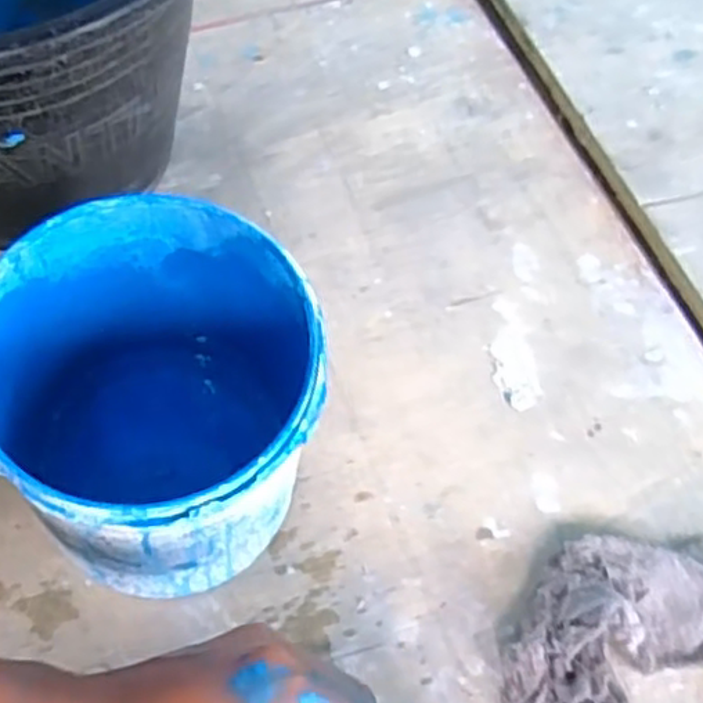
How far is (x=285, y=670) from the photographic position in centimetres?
33.3

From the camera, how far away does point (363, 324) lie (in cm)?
63.2

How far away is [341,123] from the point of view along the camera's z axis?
2.335ft

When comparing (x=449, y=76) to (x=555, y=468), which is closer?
(x=555, y=468)

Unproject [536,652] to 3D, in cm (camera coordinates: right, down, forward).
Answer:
(10.3, 17.5, 53.0)

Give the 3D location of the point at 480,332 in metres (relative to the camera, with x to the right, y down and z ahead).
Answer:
(0.090, -0.015, 0.640)

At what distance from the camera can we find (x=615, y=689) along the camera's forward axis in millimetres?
518

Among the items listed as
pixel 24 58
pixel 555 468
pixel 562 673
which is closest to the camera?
pixel 24 58

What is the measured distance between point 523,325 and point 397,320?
0.296ft

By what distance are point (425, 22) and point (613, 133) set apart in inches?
7.55

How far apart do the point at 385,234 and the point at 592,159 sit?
0.606 ft

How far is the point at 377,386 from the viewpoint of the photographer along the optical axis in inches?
24.02

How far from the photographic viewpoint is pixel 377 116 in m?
0.720

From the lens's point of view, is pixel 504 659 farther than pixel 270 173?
No

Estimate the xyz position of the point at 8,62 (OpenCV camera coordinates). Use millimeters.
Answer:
(-172, -146, 395)

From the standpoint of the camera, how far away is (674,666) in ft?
1.798

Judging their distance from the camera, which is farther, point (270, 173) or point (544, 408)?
point (270, 173)

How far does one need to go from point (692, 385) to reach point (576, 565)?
172mm

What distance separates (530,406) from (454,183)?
0.637 ft

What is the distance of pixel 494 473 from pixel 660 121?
331 millimetres

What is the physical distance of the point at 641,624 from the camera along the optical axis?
0.536 m

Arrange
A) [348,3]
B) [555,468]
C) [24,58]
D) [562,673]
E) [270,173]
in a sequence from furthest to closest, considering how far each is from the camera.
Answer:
[348,3] > [270,173] > [555,468] > [562,673] > [24,58]

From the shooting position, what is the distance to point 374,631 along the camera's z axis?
0.540m
